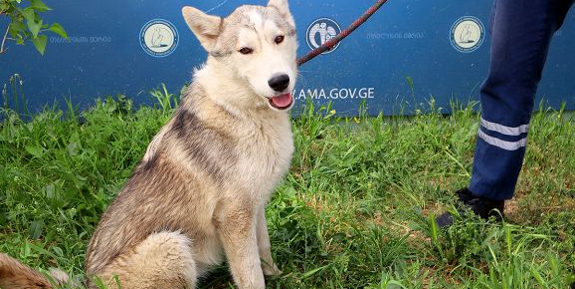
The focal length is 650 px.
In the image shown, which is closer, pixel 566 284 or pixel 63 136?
pixel 566 284

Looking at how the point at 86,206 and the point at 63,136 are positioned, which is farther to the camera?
the point at 63,136

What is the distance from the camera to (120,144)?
4.00 meters

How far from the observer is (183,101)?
2810 millimetres

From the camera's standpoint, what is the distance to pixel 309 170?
4.08 meters

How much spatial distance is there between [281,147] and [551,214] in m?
1.78

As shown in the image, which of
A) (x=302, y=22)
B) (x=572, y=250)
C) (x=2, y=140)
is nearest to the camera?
(x=572, y=250)

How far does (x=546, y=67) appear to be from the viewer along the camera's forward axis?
512 centimetres

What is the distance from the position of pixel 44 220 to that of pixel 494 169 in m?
2.29

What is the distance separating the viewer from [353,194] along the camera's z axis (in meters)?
3.87

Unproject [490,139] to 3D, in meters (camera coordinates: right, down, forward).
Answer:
(0.99, -0.03, 3.29)

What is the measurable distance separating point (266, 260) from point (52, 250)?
109 cm

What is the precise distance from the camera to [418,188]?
391 cm

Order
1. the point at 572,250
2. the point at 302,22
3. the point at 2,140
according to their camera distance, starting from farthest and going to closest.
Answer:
1. the point at 302,22
2. the point at 2,140
3. the point at 572,250

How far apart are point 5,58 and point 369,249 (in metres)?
2.96

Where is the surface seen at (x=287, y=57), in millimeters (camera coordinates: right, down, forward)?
(1, -339, 2557)

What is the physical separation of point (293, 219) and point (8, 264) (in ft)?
4.69

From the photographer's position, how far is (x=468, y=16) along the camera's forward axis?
195 inches

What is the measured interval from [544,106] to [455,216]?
224cm

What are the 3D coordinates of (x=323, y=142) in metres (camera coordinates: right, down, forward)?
(0.24, -0.02, 4.40)

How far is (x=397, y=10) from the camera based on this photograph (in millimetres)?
4855

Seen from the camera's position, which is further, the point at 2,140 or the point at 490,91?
the point at 2,140

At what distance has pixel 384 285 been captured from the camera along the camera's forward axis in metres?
2.65
